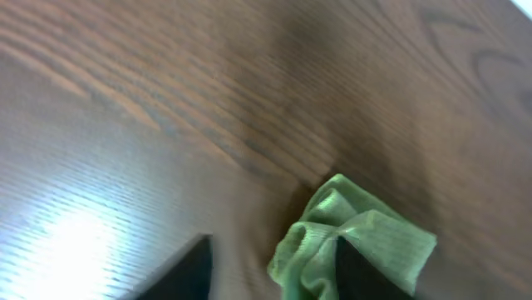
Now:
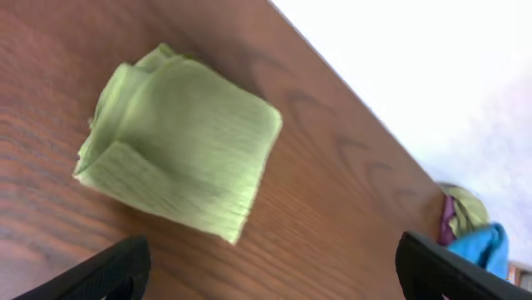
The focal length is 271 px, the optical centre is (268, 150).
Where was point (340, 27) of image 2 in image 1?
out of view
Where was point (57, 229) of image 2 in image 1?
[99, 73]
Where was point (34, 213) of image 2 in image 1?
[79, 56]
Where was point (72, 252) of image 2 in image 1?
[112, 95]
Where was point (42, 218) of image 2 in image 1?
[86, 61]
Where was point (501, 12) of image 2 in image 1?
out of view
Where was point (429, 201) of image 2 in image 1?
out of view
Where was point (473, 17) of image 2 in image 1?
out of view
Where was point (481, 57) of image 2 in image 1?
out of view
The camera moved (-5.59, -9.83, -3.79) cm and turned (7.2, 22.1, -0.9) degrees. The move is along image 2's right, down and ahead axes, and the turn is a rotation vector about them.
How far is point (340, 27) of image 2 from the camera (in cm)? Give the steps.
Same point in image 1: out of view, so can't triangulate
Depth ≈ 38.9 cm
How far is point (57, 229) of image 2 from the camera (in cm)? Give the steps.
Same point in image 1: (99, 73)
Lens distortion: small
With the camera's turn undone = (99, 73) rotated by (-7.2, -22.1, 0.9) degrees = (-91, 80)
Disparity in y = 80 − 229 = -149 px
Pixels from centre = 80 − 150 = -70 px
Depth = (focal length × move down − pixels from centre × move ahead) ÷ disparity = (271 × (-9.83) − (-70) × (-3.79)) ÷ (-149) = (-2663.93 − 265.3) ÷ (-149) = -2929.23 ÷ (-149) = 19.7 cm
